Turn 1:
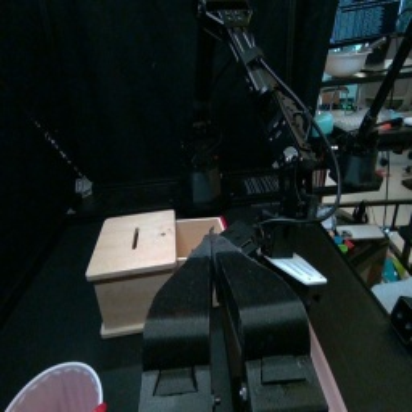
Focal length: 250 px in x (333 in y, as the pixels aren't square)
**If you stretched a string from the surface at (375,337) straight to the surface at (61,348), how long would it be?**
0.562 m

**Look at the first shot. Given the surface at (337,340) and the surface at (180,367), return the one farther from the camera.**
the surface at (337,340)

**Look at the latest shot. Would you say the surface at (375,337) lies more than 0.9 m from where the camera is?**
no

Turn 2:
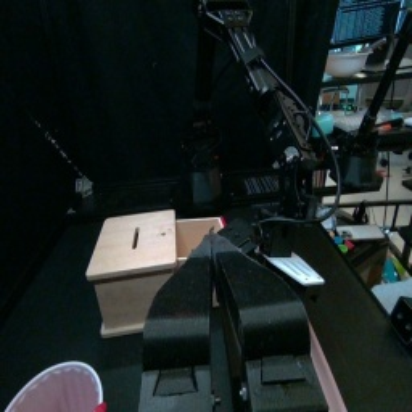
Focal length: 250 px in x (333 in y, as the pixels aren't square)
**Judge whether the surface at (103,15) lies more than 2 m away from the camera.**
no

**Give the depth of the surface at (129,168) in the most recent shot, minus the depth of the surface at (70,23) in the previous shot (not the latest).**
0.180 m

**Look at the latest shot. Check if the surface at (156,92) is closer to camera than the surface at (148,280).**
no

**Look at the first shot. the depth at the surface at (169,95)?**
0.918 m

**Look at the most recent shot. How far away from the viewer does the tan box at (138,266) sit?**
0.434 m

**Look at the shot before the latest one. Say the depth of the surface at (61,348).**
0.458 m

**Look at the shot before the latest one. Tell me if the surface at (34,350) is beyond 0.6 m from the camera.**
no

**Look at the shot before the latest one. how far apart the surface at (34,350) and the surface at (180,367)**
0.522 m

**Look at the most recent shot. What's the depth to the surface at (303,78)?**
0.962 m

